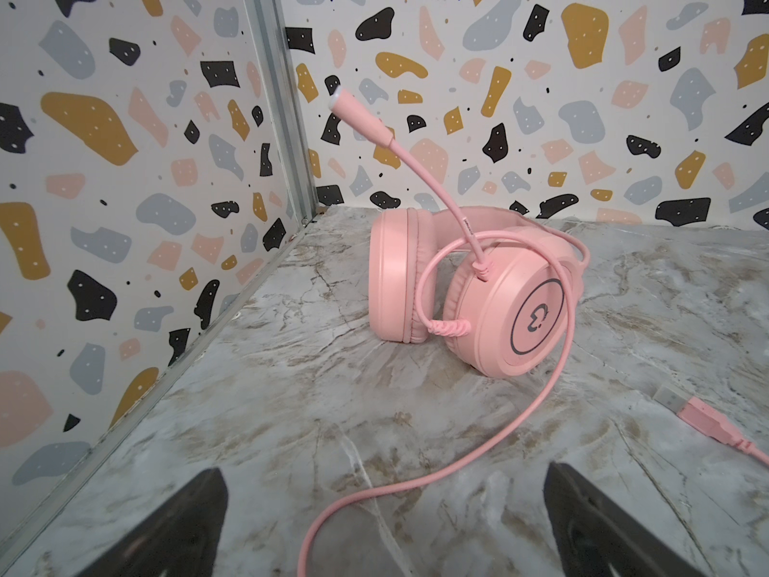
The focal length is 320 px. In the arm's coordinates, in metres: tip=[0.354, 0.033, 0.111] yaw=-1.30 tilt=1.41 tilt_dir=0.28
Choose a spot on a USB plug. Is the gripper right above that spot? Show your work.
USB plug: pixel (700, 415)
Spot straight below the gripper: below the image
Gap right in the image ≈ 0.194 m
Gap up in the image ≈ 0.077 m
Image right, in the arm's axes = (cos(yaw), sin(yaw)) = (cos(-1.30), sin(-1.30)) = (0.267, -0.964)
Image up, in the arm's axes = (-sin(yaw), cos(yaw)) = (0.964, 0.267)
Move = gap right · image right + gap up · image up = 0.194 · (0.267, -0.964) + 0.077 · (0.964, 0.267) = (0.126, -0.166) m
Target = tip + move = (0.354, 0.033) + (0.126, -0.166) = (0.480, -0.133) m
Distance to move = √(0.126² + (-0.166)²) = 0.208 m
Lined up (within 0.02 m)? 0.208 ≥ 0.02, so no
